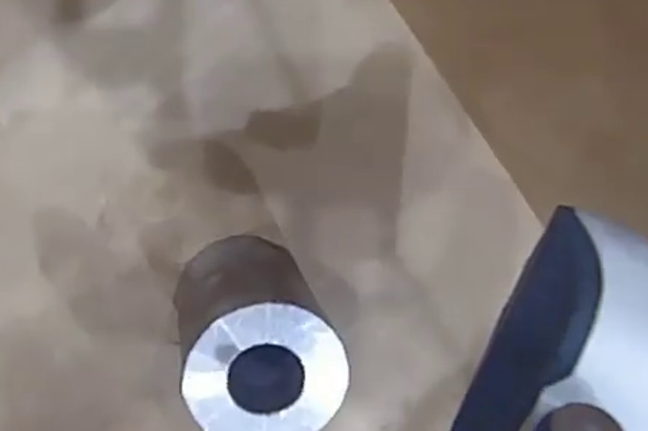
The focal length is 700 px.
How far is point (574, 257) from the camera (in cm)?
9.1
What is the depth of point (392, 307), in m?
0.212
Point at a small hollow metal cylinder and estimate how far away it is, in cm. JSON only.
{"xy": [263, 373], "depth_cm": 16.8}
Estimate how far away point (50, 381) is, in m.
0.210
